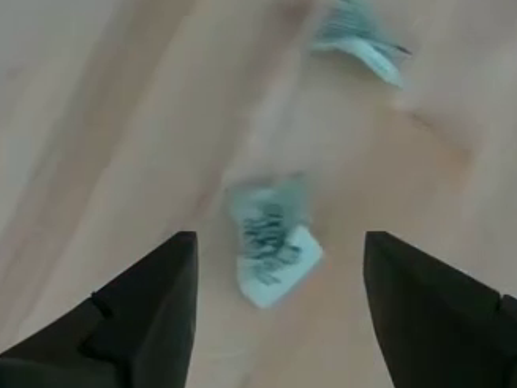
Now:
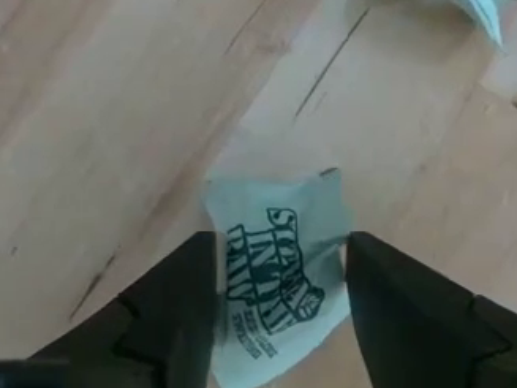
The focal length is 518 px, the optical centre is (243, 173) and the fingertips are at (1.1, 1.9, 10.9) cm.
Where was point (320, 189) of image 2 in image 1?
[294, 187]
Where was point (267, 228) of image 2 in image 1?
[263, 217]
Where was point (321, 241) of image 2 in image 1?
[296, 220]
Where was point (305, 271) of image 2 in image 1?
[286, 239]
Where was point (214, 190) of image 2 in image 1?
[229, 195]
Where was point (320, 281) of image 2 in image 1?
[296, 243]
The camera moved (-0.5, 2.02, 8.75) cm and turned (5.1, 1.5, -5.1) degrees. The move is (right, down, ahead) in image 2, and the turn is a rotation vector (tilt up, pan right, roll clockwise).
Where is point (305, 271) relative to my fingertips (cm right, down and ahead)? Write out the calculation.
In image 1: (286, 239)
Lens distortion: small
With the camera's turn undone = (286, 239) rotated by (-5.1, -1.5, 5.1) degrees = (265, 289)
Disparity in x = 265 - 305 = -40 px
Pixels from centre = 265 - 243 = 22 px
Depth = (focal length * move right - pixels from centre * move ahead) / disparity = (518 * (-0.5) - 22 * 8.75) / (-40) = (-259 - 192.5) / (-40) = -451.5 / (-40) = 11.3 cm
Right of the camera = (x - centre x) * depth / focal length = (305 - 243) * 11.3 / 518 = 1.4 cm
Down from the camera = (y - centre y) * depth / focal length = (271 - 173) * 11.3 / 518 = 2.1 cm
Offset = (right, down, depth) - fingertips = (1.4, 2.1, 11.3) - (1.1, 1.9, 10.9) = (0.3, 0.2, 0.4) cm
If I closed now, would that point be between the fingertips? yes
